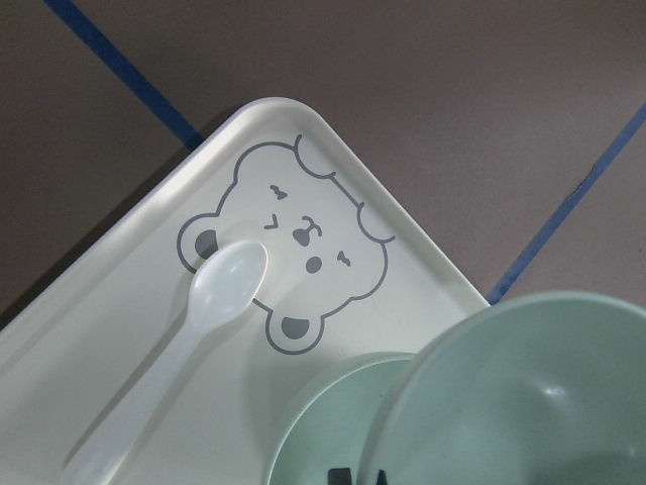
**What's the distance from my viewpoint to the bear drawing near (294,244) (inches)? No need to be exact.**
11 in.

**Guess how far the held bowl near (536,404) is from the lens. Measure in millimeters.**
201 mm.

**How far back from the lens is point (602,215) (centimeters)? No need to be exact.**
34 cm.

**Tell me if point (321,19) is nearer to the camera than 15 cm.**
No.

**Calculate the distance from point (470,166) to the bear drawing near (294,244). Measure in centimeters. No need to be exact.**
13 cm.

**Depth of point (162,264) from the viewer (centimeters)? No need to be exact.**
25 cm.

